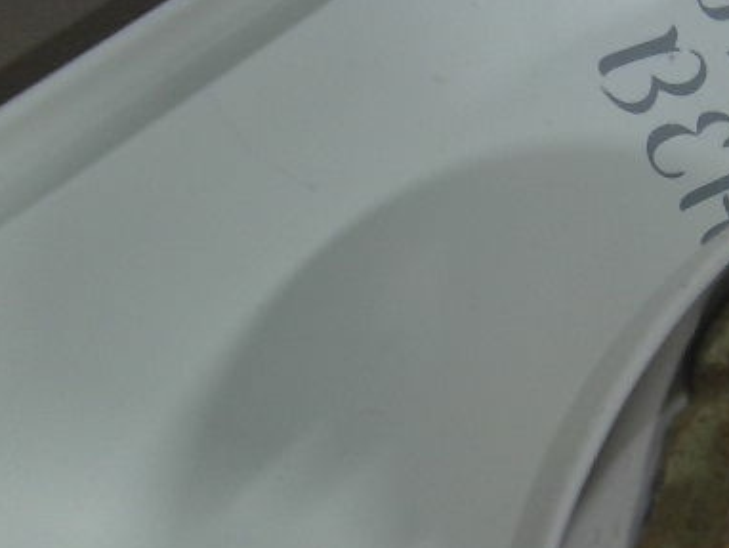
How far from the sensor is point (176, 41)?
0.169 m

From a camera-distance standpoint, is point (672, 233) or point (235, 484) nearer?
point (235, 484)

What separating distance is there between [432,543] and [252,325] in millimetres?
63

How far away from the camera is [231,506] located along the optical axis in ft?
0.569

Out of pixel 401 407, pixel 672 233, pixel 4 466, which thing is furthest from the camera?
pixel 672 233

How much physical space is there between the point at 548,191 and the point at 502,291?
25 mm

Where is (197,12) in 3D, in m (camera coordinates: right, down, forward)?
(-0.032, -0.050, 0.171)

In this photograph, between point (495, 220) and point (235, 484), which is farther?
point (495, 220)

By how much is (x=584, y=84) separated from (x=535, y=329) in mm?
58

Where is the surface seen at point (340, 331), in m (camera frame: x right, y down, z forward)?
(-0.005, 0.012, 0.182)

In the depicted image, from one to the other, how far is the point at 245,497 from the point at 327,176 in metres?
0.065

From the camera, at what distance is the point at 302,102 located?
7.01 inches

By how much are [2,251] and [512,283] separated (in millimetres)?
103

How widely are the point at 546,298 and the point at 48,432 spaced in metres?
0.107

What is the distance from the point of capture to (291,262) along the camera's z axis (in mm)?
177

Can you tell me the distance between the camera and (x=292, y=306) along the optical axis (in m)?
0.178

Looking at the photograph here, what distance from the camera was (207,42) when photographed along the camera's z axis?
171 mm

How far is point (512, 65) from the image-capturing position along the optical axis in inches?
7.73

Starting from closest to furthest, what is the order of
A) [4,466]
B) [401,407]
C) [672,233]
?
[4,466], [401,407], [672,233]

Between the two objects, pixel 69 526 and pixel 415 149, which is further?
pixel 415 149

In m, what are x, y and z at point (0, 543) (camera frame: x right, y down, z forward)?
(-0.062, 0.046, 0.157)

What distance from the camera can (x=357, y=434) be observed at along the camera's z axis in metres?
0.183

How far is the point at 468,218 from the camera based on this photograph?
0.632 feet
